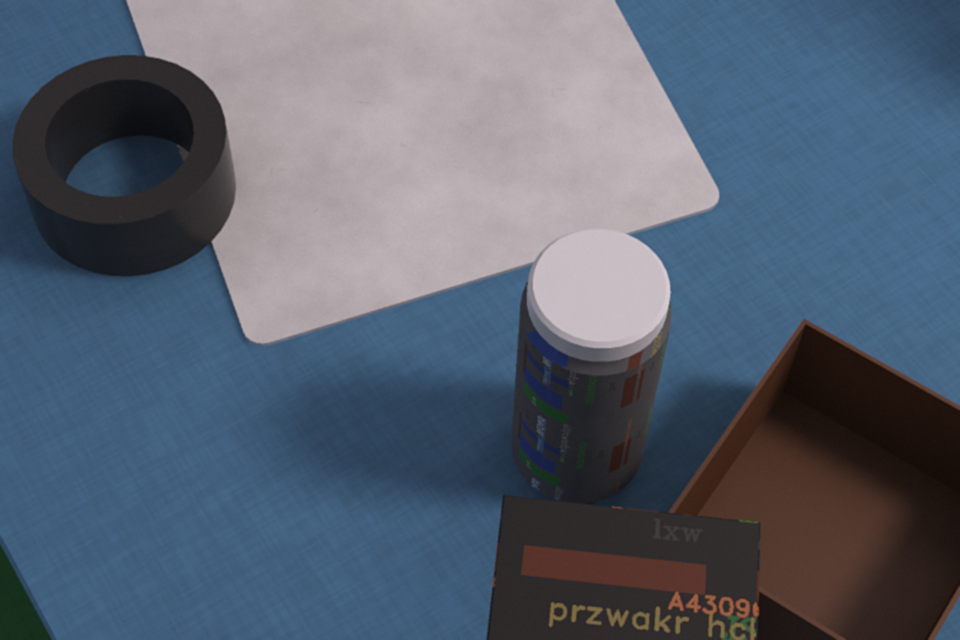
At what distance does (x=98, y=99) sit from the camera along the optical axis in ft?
2.976

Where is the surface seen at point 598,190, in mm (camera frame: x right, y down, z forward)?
(64, -70, 926)

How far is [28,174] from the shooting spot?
866 mm

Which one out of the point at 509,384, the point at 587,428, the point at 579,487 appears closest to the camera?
the point at 587,428

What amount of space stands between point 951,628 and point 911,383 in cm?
11.7

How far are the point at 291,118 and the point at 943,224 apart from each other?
36.0cm

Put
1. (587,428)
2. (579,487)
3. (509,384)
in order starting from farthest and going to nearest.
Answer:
(509,384), (579,487), (587,428)

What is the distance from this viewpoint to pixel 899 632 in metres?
0.795

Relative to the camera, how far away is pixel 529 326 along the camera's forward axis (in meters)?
0.728

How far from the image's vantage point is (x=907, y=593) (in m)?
0.805

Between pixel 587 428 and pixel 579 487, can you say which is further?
pixel 579 487

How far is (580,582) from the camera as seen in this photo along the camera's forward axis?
61.3 centimetres

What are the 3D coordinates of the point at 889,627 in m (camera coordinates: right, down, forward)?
(0.191, 0.143, 0.796)

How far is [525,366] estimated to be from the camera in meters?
0.749

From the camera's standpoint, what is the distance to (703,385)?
2.841 feet

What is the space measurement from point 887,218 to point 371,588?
0.346 metres

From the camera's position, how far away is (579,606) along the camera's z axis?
609mm

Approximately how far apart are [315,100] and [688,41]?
21.8 centimetres

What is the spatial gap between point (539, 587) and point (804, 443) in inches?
10.80

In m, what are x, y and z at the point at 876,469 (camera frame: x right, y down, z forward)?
(0.195, 0.073, 0.839)

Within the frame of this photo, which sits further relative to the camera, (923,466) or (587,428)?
(923,466)

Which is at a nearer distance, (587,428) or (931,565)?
(587,428)

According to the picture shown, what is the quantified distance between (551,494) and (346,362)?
129 mm
